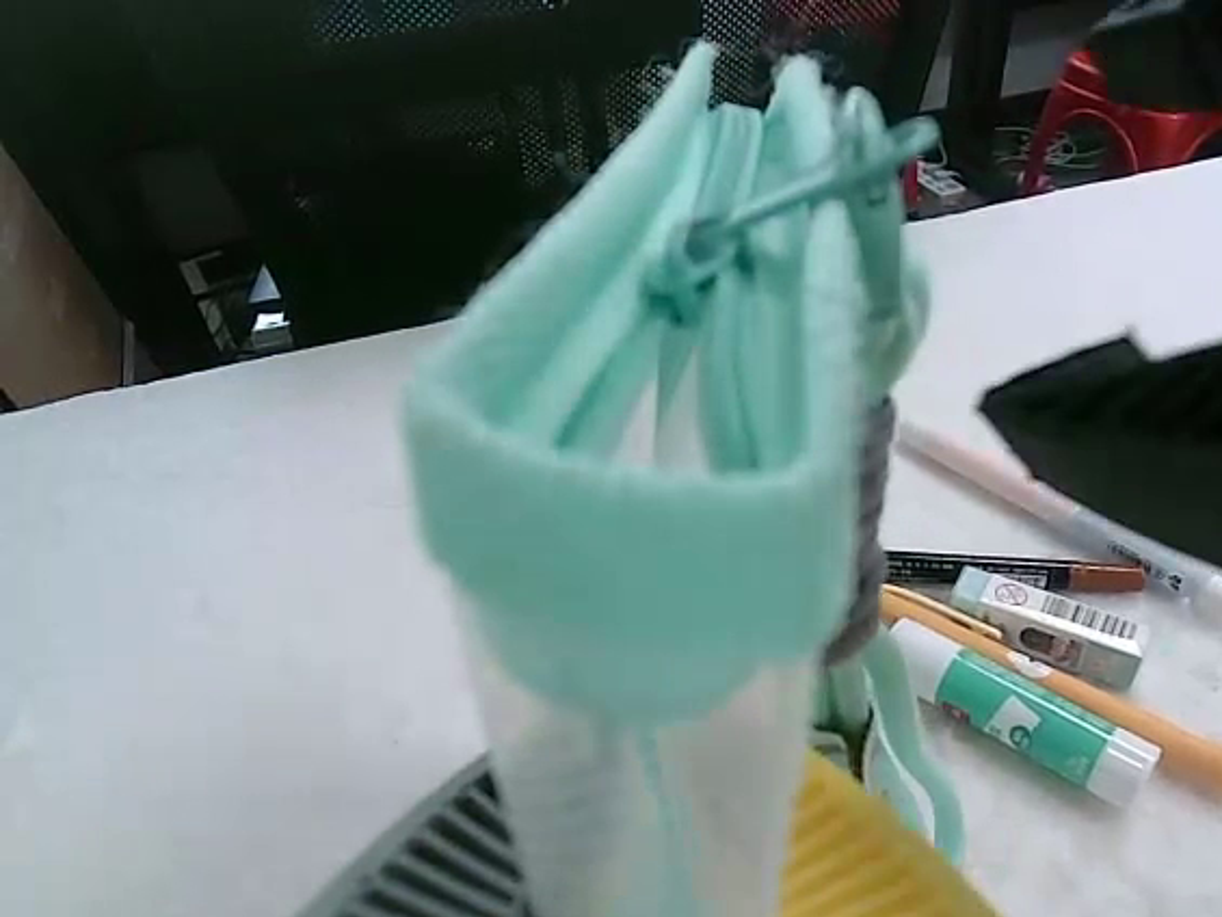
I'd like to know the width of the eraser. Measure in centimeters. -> Approx. 2.0 centimeters.
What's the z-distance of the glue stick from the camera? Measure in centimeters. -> Approx. 27.4 centimeters.
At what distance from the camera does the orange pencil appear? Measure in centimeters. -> Approx. 26.8 centimeters.
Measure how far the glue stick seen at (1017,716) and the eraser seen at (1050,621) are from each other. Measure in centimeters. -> Approx. 3.9 centimeters.
